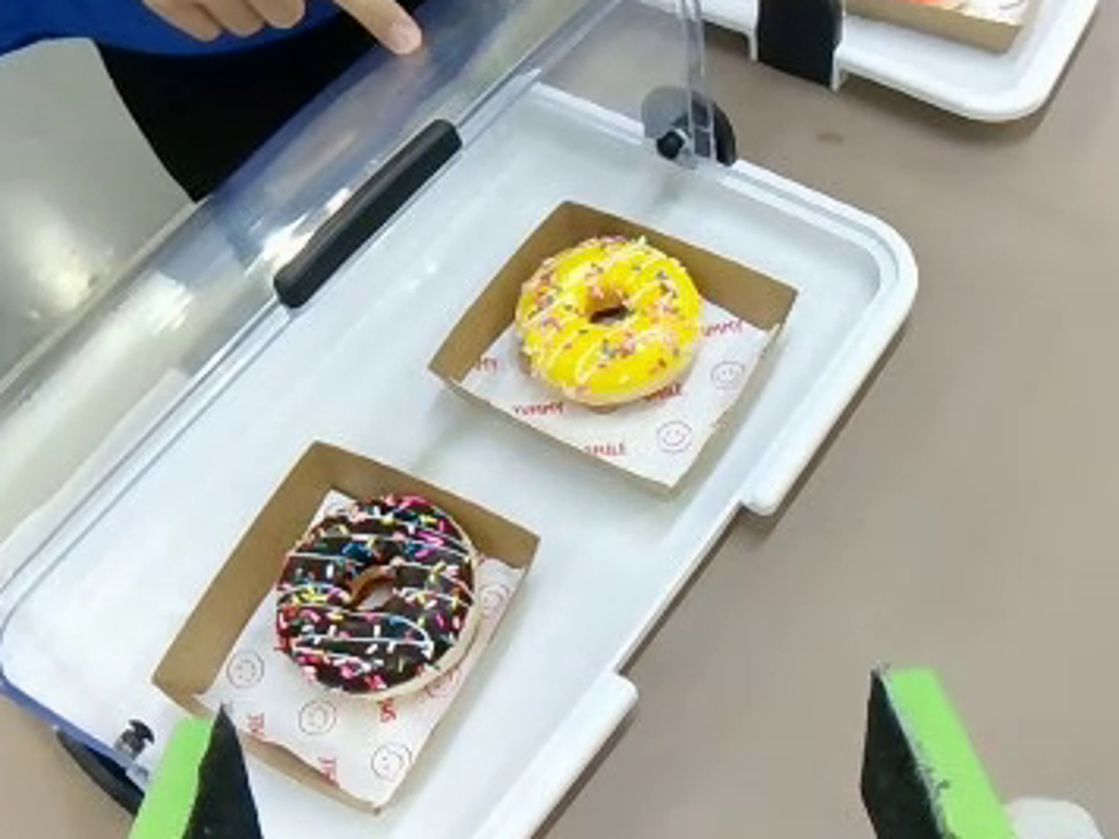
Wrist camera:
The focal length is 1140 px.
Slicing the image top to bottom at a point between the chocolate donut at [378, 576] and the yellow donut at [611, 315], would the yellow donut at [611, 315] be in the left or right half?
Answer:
right
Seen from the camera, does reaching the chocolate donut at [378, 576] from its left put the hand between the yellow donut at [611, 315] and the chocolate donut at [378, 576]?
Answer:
no
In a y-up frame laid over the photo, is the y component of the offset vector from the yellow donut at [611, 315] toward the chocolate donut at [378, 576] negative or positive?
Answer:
negative
